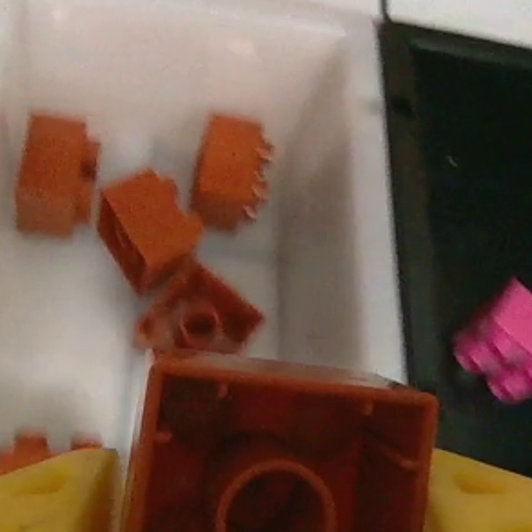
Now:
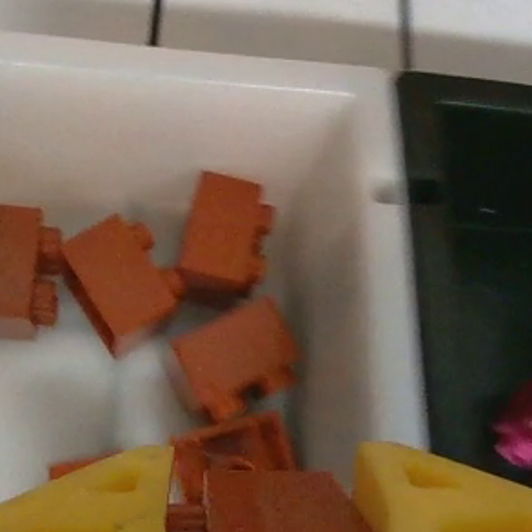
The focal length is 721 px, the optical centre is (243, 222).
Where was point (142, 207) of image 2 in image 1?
[163, 143]
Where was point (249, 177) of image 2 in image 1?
[254, 115]
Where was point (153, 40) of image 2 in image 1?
hidden
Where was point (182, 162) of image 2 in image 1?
[202, 96]
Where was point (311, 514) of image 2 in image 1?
on the gripper
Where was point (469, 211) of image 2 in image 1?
[435, 157]
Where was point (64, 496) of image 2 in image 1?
on the gripper
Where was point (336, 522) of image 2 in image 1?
on the gripper
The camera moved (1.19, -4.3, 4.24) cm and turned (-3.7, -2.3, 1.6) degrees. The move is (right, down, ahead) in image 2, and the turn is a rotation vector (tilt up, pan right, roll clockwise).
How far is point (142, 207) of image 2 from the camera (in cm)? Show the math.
In image 1: (163, 143)
Lens distortion: small
Without the rotation = (163, 143) rotated by (3.7, 2.3, -1.6) degrees = (189, 98)
Disparity in y = 98 - 207 = -109 px
Pixels from centre = 98 - 222 = -124 px
Depth = (focal length * move down - pixels from centre * move ahead) / disparity = (721 * (-4.3) - (-124) * 4.24) / (-109) = (-3100.3 - (-525.76)) / (-109) = -2574.54 / (-109) = 23.6 cm
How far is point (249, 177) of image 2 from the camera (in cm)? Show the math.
In image 1: (254, 115)
Lens distortion: small
Without the rotation = (254, 115) rotated by (3.7, 2.3, -1.6) degrees = (280, 66)
Disparity in y = 66 - 177 = -111 px
Pixels from centre = 66 - 222 = -156 px
Depth = (focal length * move down - pixels from centre * move ahead) / disparity = (721 * (-4.3) - (-156) * 4.24) / (-111) = (-3100.3 - (-661.44)) / (-111) = -2438.86 / (-111) = 22.0 cm
